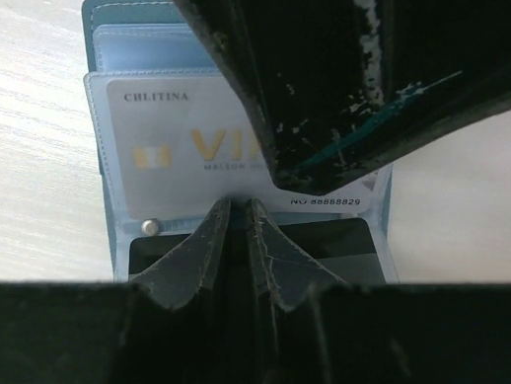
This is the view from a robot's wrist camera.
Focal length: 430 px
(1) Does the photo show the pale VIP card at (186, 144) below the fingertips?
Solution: No.
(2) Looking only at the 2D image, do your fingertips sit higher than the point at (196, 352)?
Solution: Yes.
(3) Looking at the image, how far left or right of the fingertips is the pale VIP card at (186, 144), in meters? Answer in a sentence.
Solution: Measured sideways from the fingers, the position of the pale VIP card at (186, 144) is 0.015 meters left.
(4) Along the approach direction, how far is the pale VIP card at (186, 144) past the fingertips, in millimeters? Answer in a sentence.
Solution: The pale VIP card at (186, 144) lies ahead of the gripper tips, along the gripper axis, by 6 millimeters.
